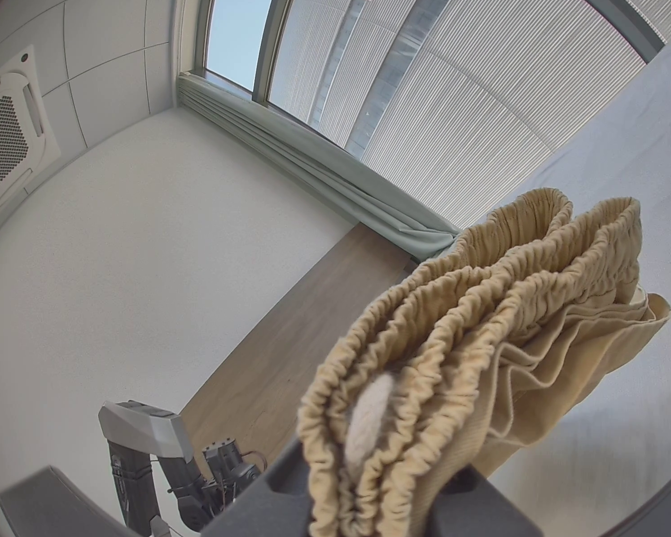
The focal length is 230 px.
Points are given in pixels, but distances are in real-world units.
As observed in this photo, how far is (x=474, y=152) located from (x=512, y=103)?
11.27 inches

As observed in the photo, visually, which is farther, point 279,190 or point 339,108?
point 279,190

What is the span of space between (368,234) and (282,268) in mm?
564

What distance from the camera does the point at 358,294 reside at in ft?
3.88

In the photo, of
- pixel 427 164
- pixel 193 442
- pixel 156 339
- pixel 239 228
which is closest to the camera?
pixel 193 442

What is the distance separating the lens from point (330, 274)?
120.7 cm

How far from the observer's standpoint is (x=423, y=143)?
1.04 metres

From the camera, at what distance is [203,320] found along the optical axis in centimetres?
95.4

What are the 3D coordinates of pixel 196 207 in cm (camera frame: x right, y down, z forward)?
(-80.3, -35.7, 124.7)

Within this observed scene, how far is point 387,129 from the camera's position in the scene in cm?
111.5

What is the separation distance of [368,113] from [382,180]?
371 millimetres

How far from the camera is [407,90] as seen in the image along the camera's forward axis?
93.8 centimetres

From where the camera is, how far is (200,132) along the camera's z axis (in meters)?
1.60

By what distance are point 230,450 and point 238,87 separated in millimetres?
2164

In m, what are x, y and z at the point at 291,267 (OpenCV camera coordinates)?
(-0.229, -0.007, 1.204)

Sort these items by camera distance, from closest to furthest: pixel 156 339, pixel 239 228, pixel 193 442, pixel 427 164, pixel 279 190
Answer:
pixel 193 442 < pixel 156 339 < pixel 427 164 < pixel 239 228 < pixel 279 190

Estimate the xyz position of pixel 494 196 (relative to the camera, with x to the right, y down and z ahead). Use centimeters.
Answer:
(77.5, -37.2, 97.2)

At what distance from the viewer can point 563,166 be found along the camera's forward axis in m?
0.50

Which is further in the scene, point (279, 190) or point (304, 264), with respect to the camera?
point (279, 190)

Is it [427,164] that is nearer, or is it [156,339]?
[156,339]

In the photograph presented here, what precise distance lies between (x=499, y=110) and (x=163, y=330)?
172.5 cm

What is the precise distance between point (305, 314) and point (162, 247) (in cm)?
82.4

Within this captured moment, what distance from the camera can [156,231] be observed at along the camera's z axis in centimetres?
110.8
